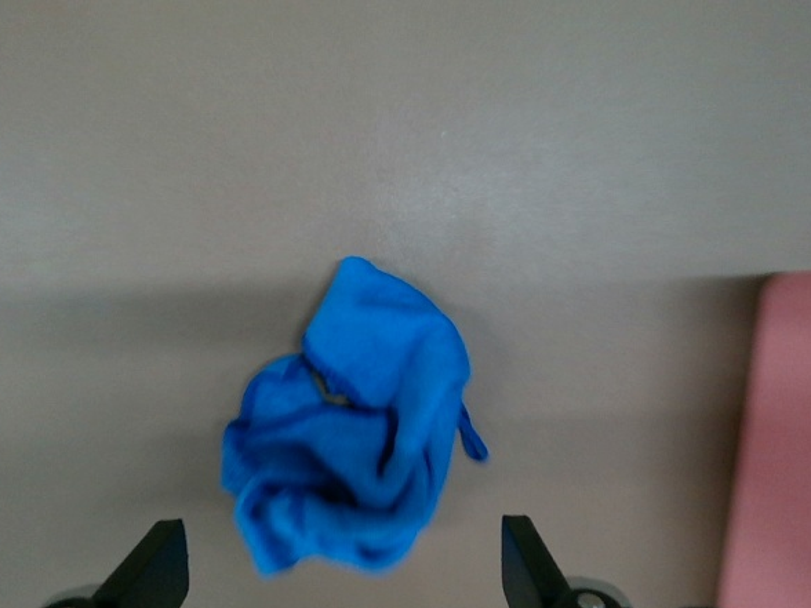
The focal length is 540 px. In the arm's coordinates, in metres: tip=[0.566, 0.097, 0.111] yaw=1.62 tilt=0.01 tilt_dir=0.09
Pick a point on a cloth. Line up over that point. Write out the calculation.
Cloth: pixel (338, 444)
Spot straight below the gripper: (354, 444)
Error right in the picture ≈ -0.007 m
Error up in the picture ≈ -0.001 m
Picture right, in the arm's axes = (cos(yaw), sin(yaw)) = (cos(1.62), sin(1.62)) = (-0.049, 0.999)
Picture up, in the arm's axes = (-sin(yaw), cos(yaw)) = (-0.999, -0.049)
Move = error right × picture right + error up × picture up = -0.007 × (-0.049, 0.999) + (-0.001) × (-0.999, -0.049) = (0.001, -0.007) m
Target = tip + move = (0.566, 0.097) + (0.001, -0.007) = (0.567, 0.090) m
Distance to move = √(0.001² + (-0.007)²) = 0.007 m
Lined up before the move (within 0.02 m)? 0.007 < 0.02, so yes
